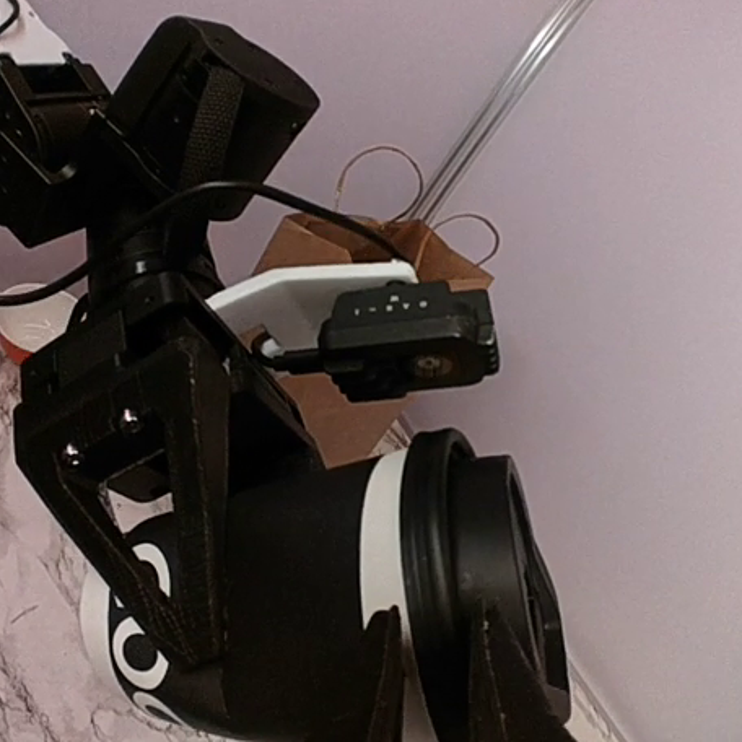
**What does the arm have to do, in the gripper's frame, to bring its fingertips to the lid at (484, 531) (centimeters)?**
right by 1.0, up by 0.6 and forward by 2.0

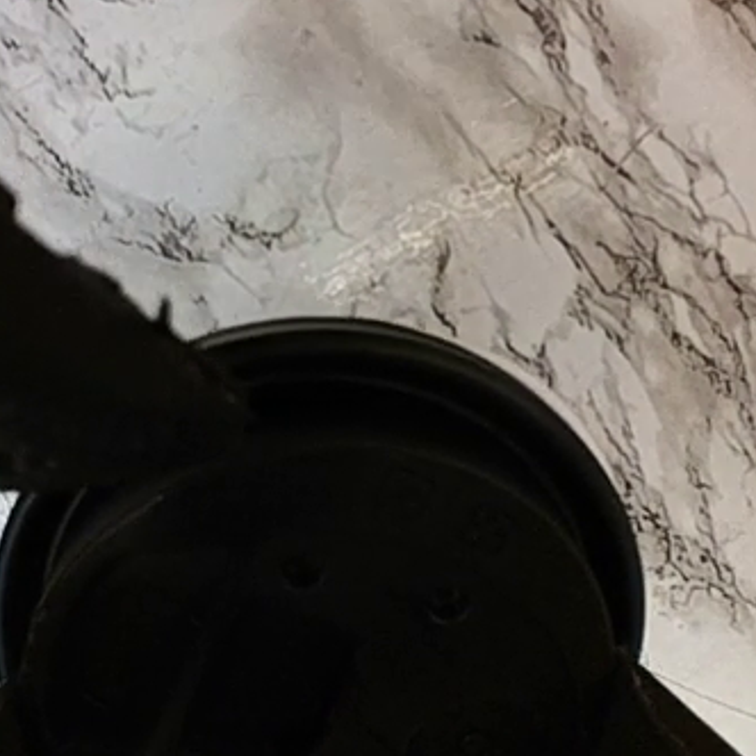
**What does the arm have to do, in the gripper's frame, to bring its fingertips to the lid at (358, 686) (centimeters)?**
right by 0.4, up by 1.3 and back by 0.6

